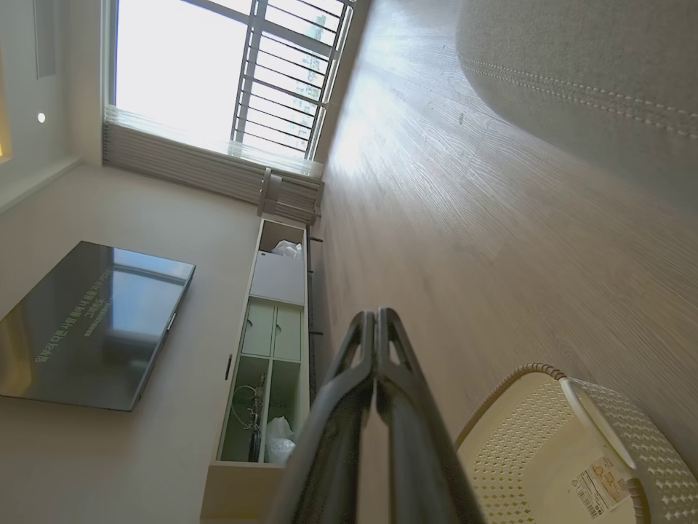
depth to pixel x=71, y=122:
10 ft
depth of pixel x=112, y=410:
5 ft
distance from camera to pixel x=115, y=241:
8 ft
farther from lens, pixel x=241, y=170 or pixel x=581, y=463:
pixel x=241, y=170
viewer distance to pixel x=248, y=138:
12 ft
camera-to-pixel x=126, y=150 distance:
11 ft
